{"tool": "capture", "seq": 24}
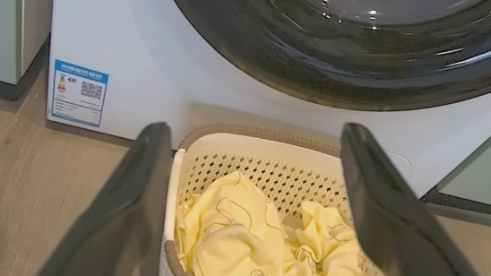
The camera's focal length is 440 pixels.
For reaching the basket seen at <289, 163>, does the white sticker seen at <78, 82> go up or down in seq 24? down
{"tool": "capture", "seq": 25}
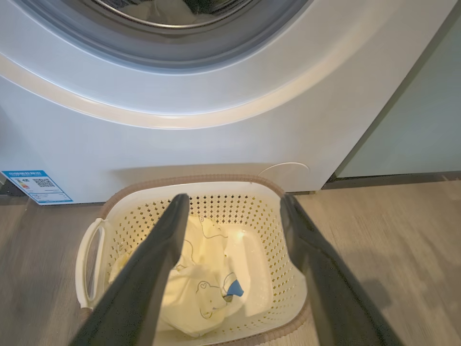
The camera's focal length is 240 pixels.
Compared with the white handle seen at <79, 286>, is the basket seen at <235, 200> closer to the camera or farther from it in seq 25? farther
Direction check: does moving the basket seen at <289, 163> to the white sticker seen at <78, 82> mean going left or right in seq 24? left
